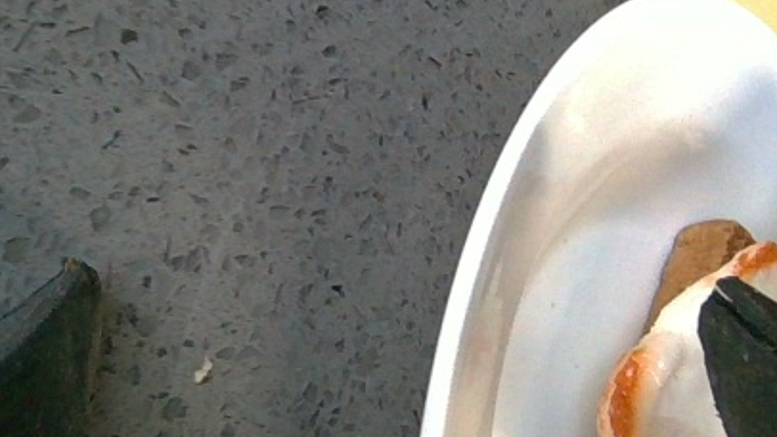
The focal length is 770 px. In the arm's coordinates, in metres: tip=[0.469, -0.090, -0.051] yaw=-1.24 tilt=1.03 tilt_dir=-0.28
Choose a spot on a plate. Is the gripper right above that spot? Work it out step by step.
Plate: at (678, 115)
Going straight down, the gripper lands at: (270, 305)
Offset right in the image ≈ 0.085 m
Offset up in the image ≈ 0.043 m
Image right, in the arm's axes = (cos(yaw), sin(yaw)) = (cos(-1.24), sin(-1.24)) = (0.325, -0.946)
Image up, in the arm's axes = (-sin(yaw), cos(yaw)) = (0.946, 0.325)
Move = offset right × image right + offset up × image up = 0.085 × (0.325, -0.946) + 0.043 × (0.946, 0.325) = (0.068, -0.066) m
New position = tip + move = (0.469, -0.090) + (0.068, -0.066) = (0.537, -0.156) m
Distance to move = √(0.068² + (-0.066)²) = 0.095 m
Lined up (within 0.02 m)? 0.095 ≥ 0.02, so no
